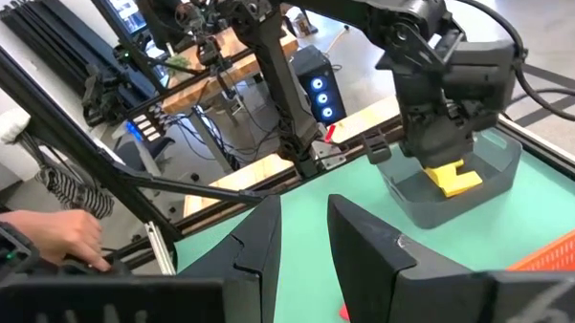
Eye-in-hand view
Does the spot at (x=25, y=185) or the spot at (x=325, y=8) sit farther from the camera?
The spot at (x=25, y=185)

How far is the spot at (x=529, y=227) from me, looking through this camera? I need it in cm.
46.3 cm

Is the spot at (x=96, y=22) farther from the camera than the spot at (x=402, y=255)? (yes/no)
Yes

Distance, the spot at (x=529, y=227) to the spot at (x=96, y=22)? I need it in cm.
454.5 cm

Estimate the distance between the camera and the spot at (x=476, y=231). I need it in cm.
49.0 cm

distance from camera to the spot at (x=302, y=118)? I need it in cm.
61.7 cm

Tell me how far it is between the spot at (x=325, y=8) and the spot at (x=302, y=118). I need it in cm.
25.2 cm

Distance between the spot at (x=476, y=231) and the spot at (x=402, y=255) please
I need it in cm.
51.2 cm

